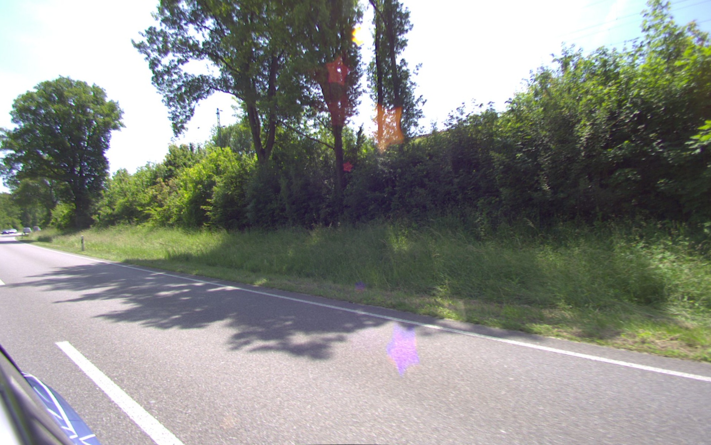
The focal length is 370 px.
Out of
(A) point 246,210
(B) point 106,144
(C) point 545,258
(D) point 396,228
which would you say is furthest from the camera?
(B) point 106,144

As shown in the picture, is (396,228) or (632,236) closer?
(632,236)

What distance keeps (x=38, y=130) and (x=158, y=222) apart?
1337 inches

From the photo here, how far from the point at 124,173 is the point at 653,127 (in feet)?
190

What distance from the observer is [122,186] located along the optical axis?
42.9 metres

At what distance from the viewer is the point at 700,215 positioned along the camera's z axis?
9.37m

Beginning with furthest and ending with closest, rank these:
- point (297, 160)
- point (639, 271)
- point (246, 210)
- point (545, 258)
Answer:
point (297, 160) → point (246, 210) → point (545, 258) → point (639, 271)

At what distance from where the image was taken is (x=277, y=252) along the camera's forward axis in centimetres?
1462

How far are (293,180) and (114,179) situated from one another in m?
38.4

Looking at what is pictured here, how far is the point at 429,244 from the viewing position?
36.5 feet

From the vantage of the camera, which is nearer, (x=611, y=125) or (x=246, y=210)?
(x=611, y=125)

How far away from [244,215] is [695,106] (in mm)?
21367

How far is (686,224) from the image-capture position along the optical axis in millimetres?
8951

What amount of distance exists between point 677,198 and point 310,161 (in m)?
16.2

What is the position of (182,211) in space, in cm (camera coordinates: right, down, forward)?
(-1350, -73, 2970)

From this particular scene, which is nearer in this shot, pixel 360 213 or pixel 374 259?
pixel 374 259

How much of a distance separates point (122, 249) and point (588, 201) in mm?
24603

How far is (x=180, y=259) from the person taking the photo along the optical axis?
17.1m

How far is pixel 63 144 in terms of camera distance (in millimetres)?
53999

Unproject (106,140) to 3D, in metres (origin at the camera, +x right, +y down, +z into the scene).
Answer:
(-36.52, -11.71, 55.45)

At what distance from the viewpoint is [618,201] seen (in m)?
10.3

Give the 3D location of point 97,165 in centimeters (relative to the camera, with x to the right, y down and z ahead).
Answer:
(-3804, -817, 5563)

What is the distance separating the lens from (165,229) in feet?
93.5
